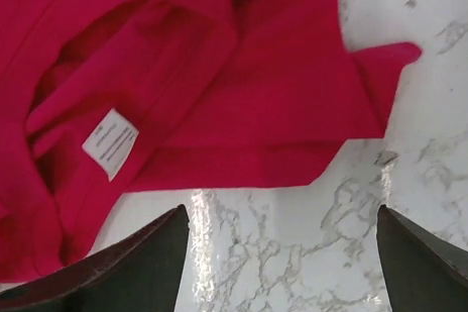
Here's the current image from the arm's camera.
Should the end effector go left or right so it's aligned with the red cloth located at (195, 27)?
left
How far must the end effector move forward until its tips are level with the red cloth located at (195, 27)? Answer in centimeters. Number only.
9.0
